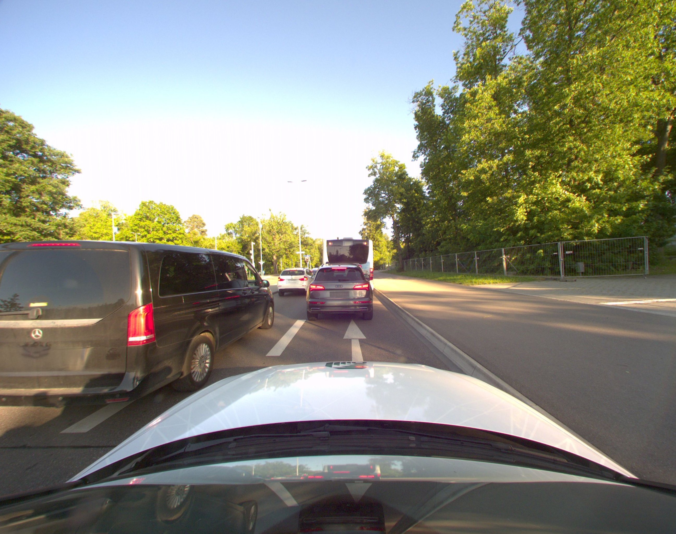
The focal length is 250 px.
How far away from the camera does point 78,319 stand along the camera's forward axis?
2.36 meters

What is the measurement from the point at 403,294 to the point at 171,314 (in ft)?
33.0

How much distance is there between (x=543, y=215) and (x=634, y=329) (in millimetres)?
14229

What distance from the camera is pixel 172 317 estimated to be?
9.34 feet

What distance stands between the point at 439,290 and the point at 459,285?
9.26ft

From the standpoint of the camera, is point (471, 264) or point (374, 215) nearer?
point (471, 264)

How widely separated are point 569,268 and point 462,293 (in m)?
9.49

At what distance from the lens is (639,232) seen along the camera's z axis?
45.7ft

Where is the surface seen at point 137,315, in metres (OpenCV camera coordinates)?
(-1.96, 0.47, 2.42)

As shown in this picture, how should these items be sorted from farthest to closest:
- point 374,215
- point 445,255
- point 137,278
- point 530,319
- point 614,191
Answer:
point 374,215 → point 445,255 → point 614,191 → point 530,319 → point 137,278

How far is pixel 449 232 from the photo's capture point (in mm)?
27911

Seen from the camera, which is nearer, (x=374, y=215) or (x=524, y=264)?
(x=524, y=264)

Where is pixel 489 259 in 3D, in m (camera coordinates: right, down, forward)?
(12.92, -0.57, 22.24)

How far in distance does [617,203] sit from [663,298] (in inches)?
421

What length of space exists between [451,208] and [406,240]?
59.5 ft

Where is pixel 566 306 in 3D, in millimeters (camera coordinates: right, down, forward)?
(5954, 1072, 6725)

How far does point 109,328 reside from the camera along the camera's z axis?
89.6 inches

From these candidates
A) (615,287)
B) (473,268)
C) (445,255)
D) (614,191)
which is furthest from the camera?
(445,255)

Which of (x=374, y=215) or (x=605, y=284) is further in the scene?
(x=374, y=215)

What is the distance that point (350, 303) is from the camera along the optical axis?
661cm

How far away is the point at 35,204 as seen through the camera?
24391mm

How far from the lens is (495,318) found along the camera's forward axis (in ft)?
19.3

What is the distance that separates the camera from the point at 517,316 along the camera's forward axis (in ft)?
19.3
